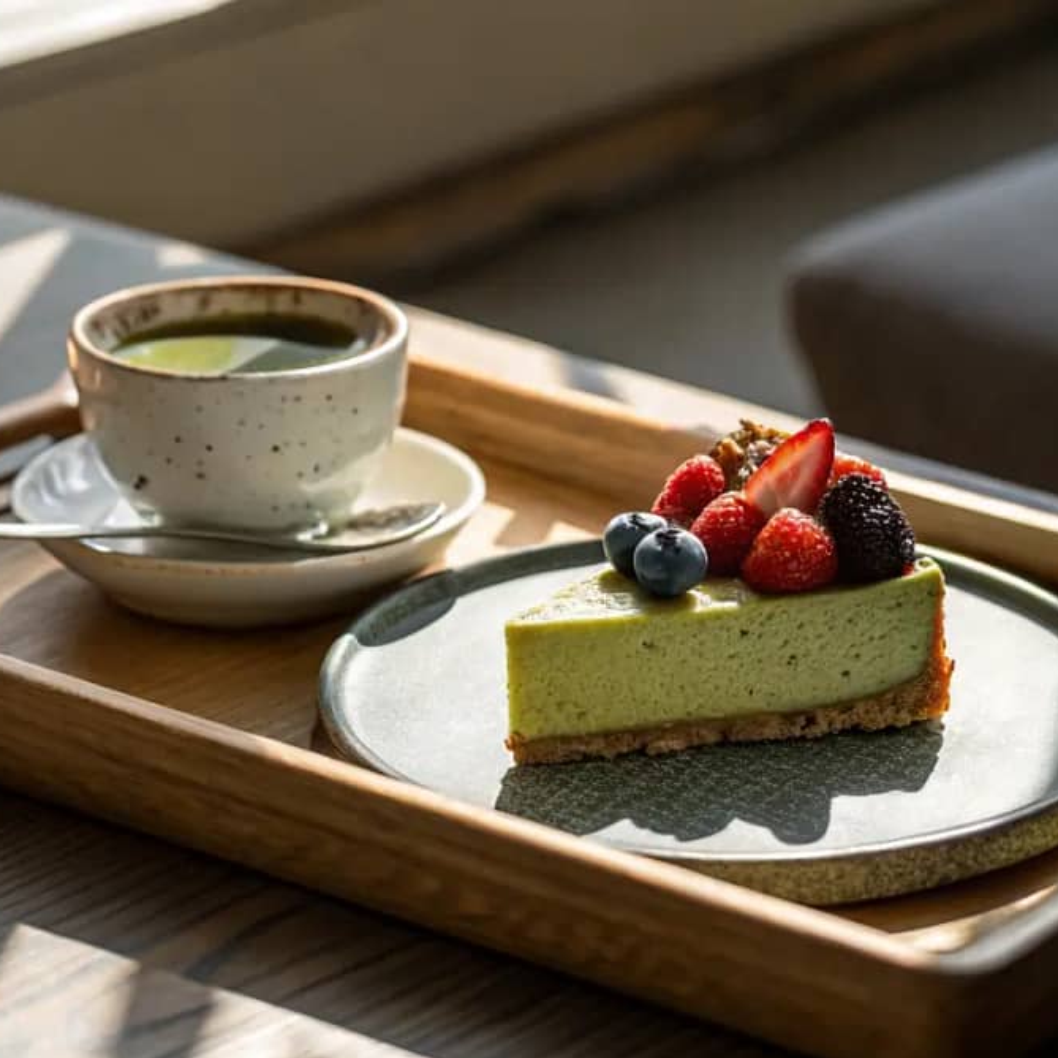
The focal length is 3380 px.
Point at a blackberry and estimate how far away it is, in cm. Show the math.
Pixel: (867, 530)
Endpoints: (840, 479), (891, 578)
Apparent size = √((891 - 840)² + (578 - 479)²) = 111 px
Physical size ≈ 2.8 cm
Depth = focal length · physical size / apparent size = 3380 · 2.8 / 111 = 85.3 cm
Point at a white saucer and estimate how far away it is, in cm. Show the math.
Pixel: (238, 566)
Endpoints: (43, 544), (473, 513)
Apparent size = √((473 - 43)² + (544 - 513)²) = 431 px
Physical size ≈ 11.9 cm
Depth = focal length · physical size / apparent size = 3380 · 11.9 / 431 = 93.3 cm
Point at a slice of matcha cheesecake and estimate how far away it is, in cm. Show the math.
Pixel: (737, 611)
Endpoints: (511, 691), (916, 552)
Apparent size = √((916 - 511)² + (691 - 552)²) = 428 px
Physical size ≈ 10.8 cm
Depth = focal length · physical size / apparent size = 3380 · 10.8 / 428 = 85.3 cm
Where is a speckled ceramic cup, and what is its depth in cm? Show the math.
Pixel: (241, 413)
Endpoints: (81, 404), (399, 407)
Apparent size = √((399 - 81)² + (407 - 404)²) = 318 px
Physical size ≈ 8.9 cm
Depth = focal length · physical size / apparent size = 3380 · 8.9 / 318 = 94.6 cm
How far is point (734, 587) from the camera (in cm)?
86.0
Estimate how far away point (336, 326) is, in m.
0.985
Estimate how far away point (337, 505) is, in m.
0.966
